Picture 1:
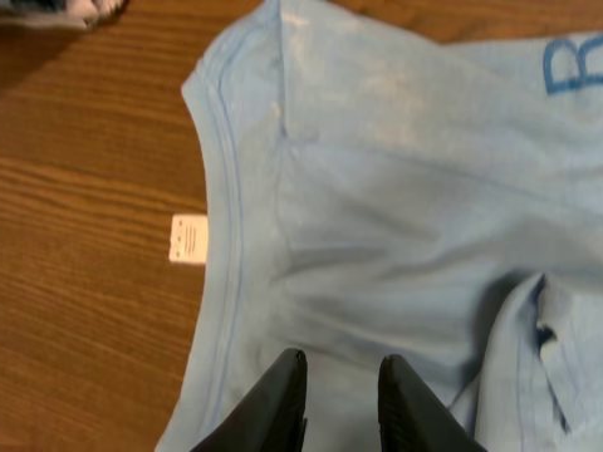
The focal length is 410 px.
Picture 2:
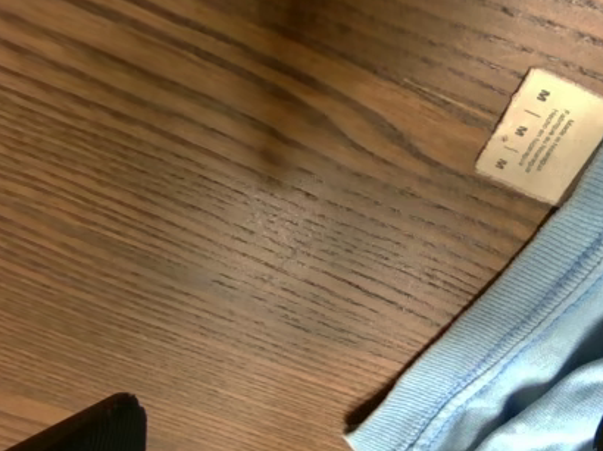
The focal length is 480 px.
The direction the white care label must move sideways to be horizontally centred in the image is left.
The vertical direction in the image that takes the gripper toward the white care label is up.
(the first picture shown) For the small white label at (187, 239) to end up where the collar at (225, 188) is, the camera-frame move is 2.3 centimeters to the right, 2.7 centimeters up and 0.7 centimeters back.
